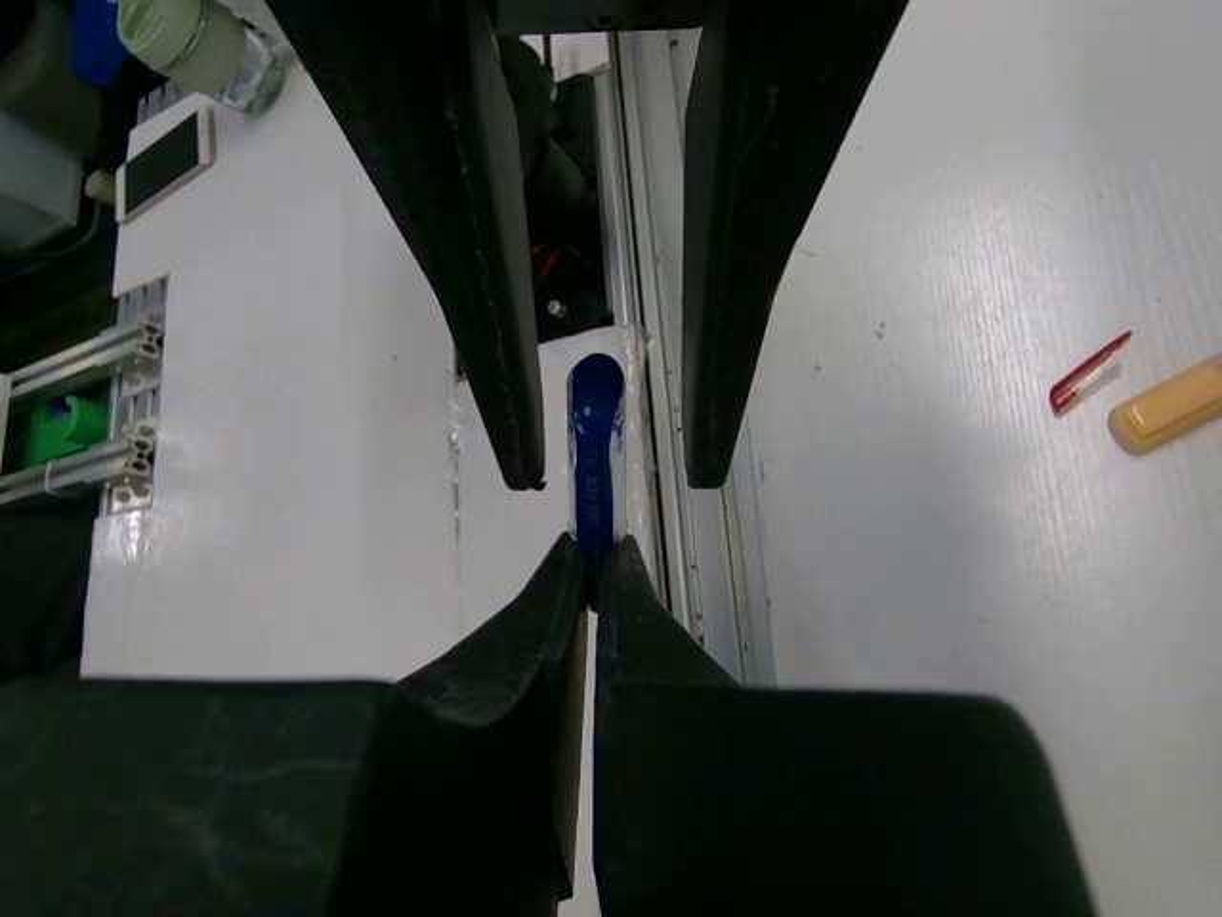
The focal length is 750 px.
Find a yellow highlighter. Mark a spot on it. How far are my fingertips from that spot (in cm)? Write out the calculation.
Where the fingertips would meet: pixel (598, 549), depth ≈ 14.9 cm
Yellow highlighter: pixel (1180, 402), depth ≈ 34.0 cm
Forward = object depth - fingertip depth = 34.0 - 14.9 = 19.1 cm
Right of the fingertips ≈ 25.9 cm
Down from the fingertips ≈ -4.2 cm
Total distance = √(forward² + right² + down²) = √(19.1² + 25.9² + (-4.2)²) = 32.5 cm
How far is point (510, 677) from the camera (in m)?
0.08
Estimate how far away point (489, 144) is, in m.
0.09
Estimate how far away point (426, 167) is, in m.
0.09
